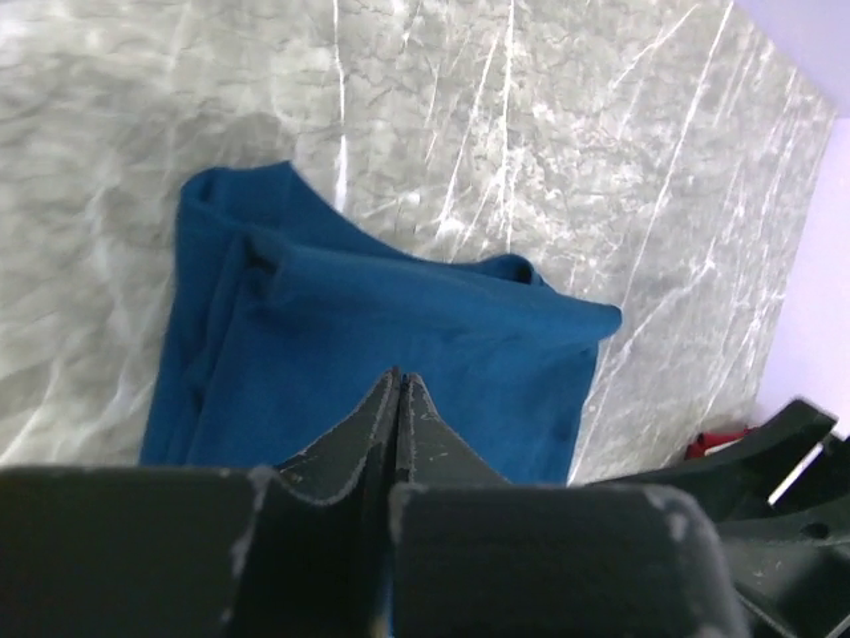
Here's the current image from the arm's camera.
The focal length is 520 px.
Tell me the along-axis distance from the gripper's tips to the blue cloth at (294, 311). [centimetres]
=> 4.7
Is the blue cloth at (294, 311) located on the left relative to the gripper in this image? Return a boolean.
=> true
